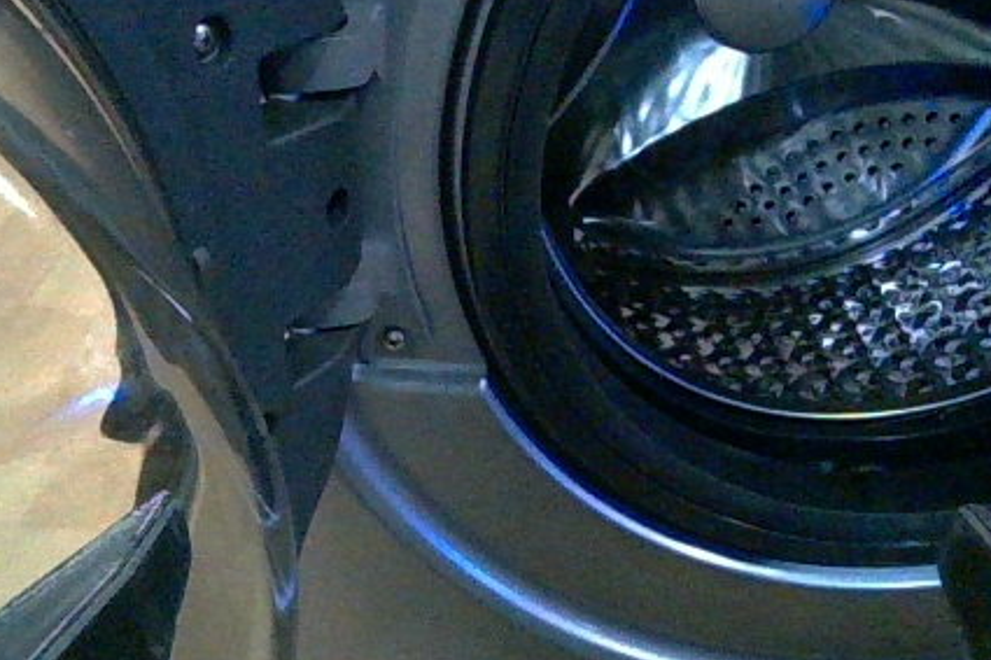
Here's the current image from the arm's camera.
what depth is the washing machine located at (535, 297) at
(A) 85 mm (B) 40 mm (C) 369 mm (D) 177 mm
-> C
